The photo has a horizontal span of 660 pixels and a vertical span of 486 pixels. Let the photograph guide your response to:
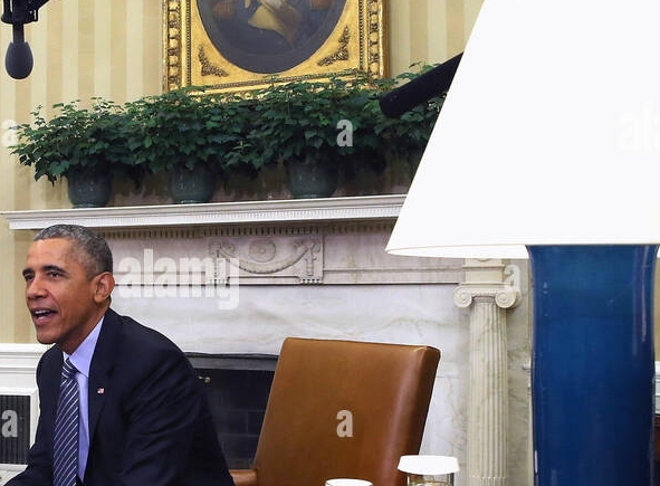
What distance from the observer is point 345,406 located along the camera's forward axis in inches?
113

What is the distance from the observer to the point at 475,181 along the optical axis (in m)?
1.36

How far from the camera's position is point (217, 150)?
4578 mm

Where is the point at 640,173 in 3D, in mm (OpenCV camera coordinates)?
(383, -83, 1310)

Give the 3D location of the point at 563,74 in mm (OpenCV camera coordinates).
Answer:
(299, -217, 1363)

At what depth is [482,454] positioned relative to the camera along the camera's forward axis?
13.8 feet

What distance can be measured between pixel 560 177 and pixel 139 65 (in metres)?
4.14

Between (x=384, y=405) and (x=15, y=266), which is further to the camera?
(x=15, y=266)

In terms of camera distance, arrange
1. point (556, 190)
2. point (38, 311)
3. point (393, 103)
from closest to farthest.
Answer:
point (556, 190) < point (393, 103) < point (38, 311)

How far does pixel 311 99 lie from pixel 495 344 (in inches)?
52.3

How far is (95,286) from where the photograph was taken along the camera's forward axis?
2686mm

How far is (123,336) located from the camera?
263cm

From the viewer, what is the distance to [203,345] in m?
4.76

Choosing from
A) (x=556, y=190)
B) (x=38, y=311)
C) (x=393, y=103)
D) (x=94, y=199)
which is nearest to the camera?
(x=556, y=190)

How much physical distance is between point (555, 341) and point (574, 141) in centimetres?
30

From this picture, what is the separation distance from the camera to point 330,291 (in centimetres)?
460

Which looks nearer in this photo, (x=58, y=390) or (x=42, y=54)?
(x=58, y=390)

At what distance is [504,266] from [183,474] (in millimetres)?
2159

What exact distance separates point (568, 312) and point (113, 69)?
4.10 metres

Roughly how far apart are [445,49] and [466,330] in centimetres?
134

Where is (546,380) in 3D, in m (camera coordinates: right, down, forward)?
(0.31, 0.20, 1.46)

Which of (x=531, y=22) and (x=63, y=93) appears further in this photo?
(x=63, y=93)

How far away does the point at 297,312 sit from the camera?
4.64 m
